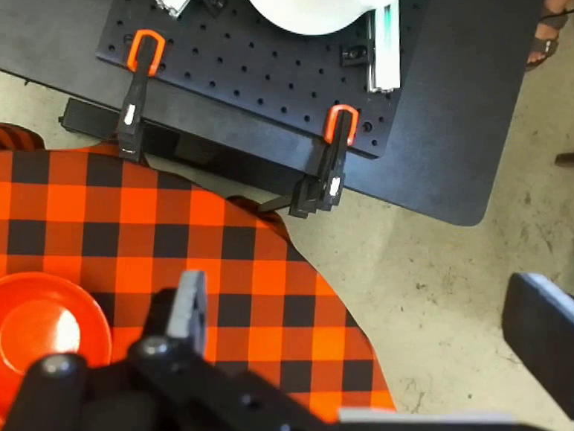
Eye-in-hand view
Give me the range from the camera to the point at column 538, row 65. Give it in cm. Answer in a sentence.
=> The picture puts the point at column 538, row 65 at a depth of 160 centimeters.
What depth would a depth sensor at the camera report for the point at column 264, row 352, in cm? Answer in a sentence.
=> The estimated depth of the point at column 264, row 352 from the camera is 66 centimeters.
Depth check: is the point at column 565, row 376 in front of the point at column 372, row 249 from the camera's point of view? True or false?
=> true
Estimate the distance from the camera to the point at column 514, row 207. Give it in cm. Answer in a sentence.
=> Seen from the camera, the point at column 514, row 207 lies at a depth of 158 centimeters.
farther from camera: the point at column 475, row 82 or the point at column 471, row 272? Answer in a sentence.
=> Comparing the point at column 471, row 272 and the point at column 475, row 82, the more distant object is the point at column 471, row 272.
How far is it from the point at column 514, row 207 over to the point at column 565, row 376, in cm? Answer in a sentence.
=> In the real scene, the point at column 514, row 207 and the point at column 565, row 376 are separated by 155 centimeters, point to point.
